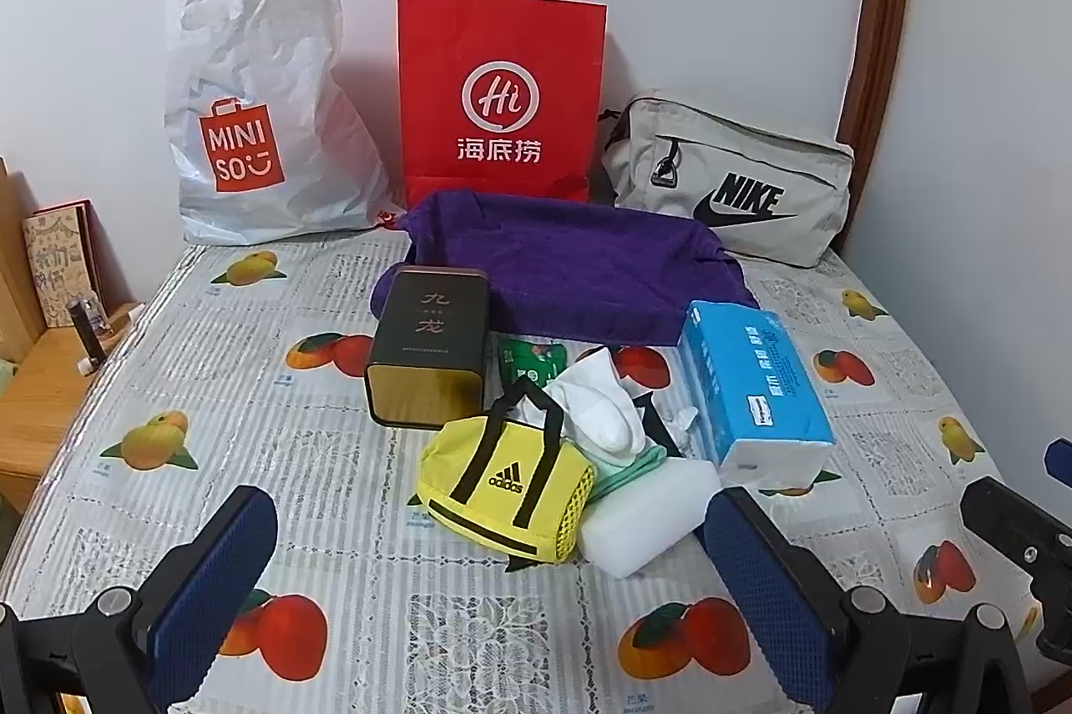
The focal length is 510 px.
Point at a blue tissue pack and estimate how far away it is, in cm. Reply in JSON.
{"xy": [755, 398], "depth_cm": 32.4}
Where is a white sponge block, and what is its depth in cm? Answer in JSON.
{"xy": [646, 515], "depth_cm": 26.7}
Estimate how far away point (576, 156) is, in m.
0.570
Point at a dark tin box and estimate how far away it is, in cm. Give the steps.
Position in the image: (430, 340)
Edge pixels: (372, 343), (486, 353)
Span in the image = sqrt((486 - 372)^2 + (353 - 343)^2) = 114 px
Real span: about 7.9 cm
Depth = focal length * real span / span in the image = 510 * 7.9 / 114 = 35.3 cm
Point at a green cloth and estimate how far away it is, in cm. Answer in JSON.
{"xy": [632, 471], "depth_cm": 29.8}
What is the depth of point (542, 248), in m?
0.567
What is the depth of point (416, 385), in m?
0.341
